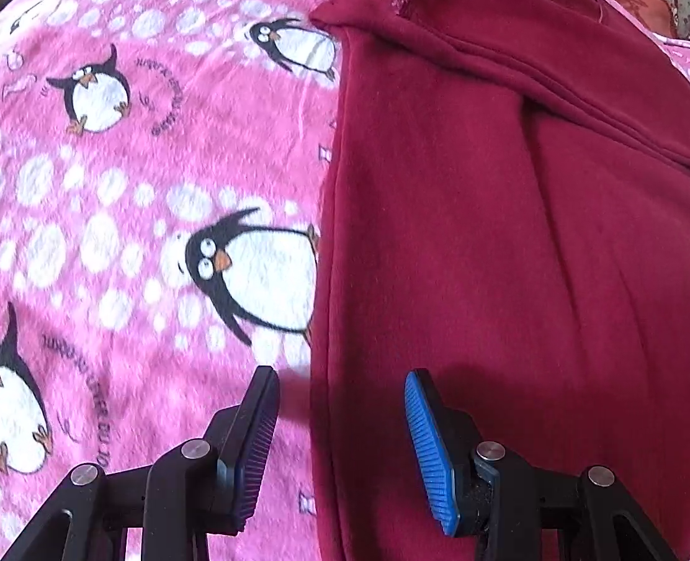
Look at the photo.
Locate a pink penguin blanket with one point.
[84, 206]
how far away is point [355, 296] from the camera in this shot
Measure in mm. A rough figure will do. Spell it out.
one hundred thirty-six millimetres
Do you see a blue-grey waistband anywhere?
no
